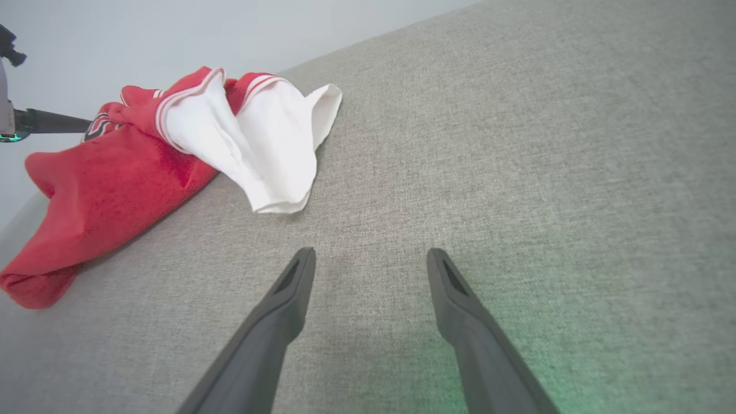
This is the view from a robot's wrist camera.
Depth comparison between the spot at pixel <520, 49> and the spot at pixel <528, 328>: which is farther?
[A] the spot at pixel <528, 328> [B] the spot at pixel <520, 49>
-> [B]
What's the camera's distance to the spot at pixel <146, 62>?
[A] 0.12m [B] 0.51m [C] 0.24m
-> [B]
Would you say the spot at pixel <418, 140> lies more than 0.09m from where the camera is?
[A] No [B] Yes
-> [B]
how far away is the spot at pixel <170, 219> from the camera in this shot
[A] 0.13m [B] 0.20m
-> [B]
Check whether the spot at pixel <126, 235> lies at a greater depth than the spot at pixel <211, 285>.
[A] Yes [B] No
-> [A]
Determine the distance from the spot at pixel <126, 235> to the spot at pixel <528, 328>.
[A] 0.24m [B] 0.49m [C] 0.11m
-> [A]
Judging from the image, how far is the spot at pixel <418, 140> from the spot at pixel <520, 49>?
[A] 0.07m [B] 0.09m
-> [B]
